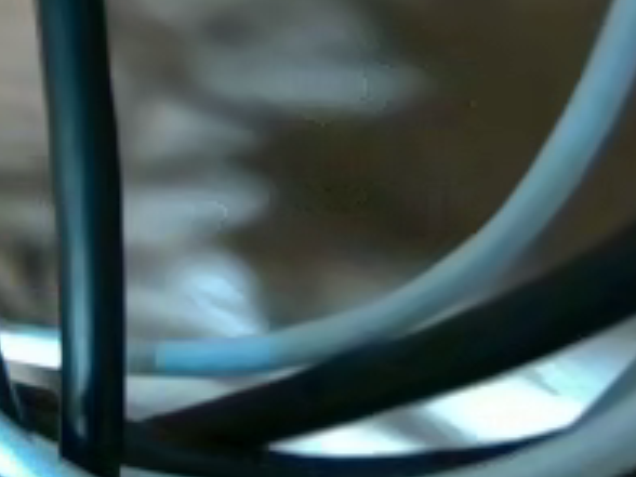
The camera is separated from the surface at (180, 121) by 11.6 centimeters.
Relative to the camera, the surface at (270, 358) sits at a depth of 11.4 centimeters.
Measured from the camera, the surface at (465, 76) is 10.5 centimeters away.
The distance from the camera to the surface at (124, 73) is 11.6 centimeters.
Straight-line distance, the surface at (465, 76) to the surface at (124, 73): 3.6 centimeters.
The surface at (608, 60) sits 9.9 centimeters from the camera.
The image puts the surface at (280, 30) at a depth of 10.9 centimeters.
The surface at (546, 34) lies at roughly 10.2 centimeters from the camera.
